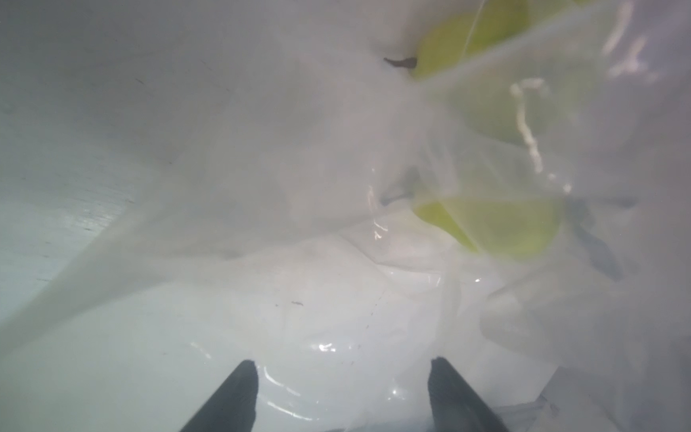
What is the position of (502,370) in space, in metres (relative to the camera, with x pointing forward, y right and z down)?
(0.389, 0.231, 0.213)

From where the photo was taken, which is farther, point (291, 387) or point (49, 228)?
point (291, 387)

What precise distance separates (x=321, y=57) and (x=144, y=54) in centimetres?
7.0

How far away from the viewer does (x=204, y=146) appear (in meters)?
0.118

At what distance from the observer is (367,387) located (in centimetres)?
24.4

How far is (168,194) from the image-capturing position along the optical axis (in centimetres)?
11.8

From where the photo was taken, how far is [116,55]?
96 mm

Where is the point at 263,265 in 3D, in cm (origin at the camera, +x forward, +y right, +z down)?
(15.1, -4.7, 2.7)

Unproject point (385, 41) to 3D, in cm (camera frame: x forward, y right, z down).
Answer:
(13.7, 2.0, -8.3)

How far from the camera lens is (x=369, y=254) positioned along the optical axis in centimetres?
18.5

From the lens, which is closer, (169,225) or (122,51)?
(122,51)

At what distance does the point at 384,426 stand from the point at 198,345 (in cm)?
23.3

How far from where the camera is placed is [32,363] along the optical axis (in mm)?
116

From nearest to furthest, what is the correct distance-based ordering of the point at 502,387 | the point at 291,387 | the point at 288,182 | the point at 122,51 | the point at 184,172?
1. the point at 122,51
2. the point at 184,172
3. the point at 288,182
4. the point at 291,387
5. the point at 502,387

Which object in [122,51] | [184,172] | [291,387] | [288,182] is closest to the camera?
[122,51]

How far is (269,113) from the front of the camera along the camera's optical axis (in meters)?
0.125

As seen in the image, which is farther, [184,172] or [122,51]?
[184,172]

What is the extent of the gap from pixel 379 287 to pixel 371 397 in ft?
0.402

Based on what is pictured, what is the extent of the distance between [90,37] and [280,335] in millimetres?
161

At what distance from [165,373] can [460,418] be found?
156mm

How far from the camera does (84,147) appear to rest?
0.100 m

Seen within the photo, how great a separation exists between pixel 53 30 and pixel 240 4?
6.1 centimetres

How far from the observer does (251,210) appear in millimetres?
137
